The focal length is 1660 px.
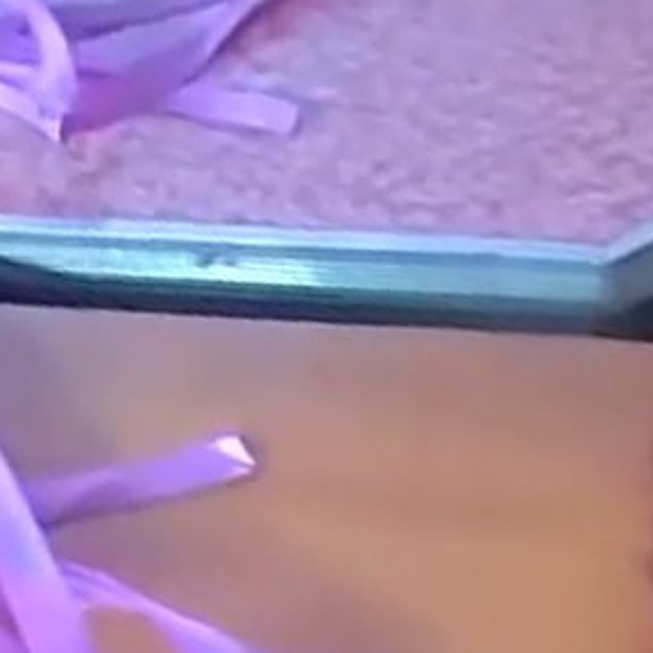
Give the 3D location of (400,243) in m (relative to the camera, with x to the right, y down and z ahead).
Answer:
(0.016, -0.018, 0.351)

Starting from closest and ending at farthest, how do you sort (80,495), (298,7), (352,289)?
(80,495) → (352,289) → (298,7)

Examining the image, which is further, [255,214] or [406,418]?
[255,214]

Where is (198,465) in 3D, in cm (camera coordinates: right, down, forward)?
(-2.3, 2.5, 30.8)

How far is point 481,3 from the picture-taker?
0.417 metres

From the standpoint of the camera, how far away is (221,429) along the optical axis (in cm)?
31.7

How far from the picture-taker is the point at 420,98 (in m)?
0.388

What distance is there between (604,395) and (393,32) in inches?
5.21

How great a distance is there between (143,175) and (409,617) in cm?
13.4

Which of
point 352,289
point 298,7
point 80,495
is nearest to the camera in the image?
point 80,495

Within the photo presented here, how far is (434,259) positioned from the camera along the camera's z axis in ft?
1.147

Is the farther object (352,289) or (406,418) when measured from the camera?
(352,289)

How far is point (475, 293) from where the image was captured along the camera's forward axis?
35.3 cm

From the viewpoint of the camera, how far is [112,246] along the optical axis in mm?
364

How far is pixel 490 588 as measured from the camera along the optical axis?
28.9 centimetres

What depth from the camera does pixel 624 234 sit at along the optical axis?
1.131 feet

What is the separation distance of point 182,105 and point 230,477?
117 millimetres

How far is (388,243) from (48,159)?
3.28 inches

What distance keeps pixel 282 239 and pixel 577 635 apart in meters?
0.116

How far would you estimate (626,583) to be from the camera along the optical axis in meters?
0.285

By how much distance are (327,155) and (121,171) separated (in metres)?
0.046

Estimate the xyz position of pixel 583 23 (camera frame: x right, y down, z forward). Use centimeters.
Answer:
(6.3, -7.5, 40.4)
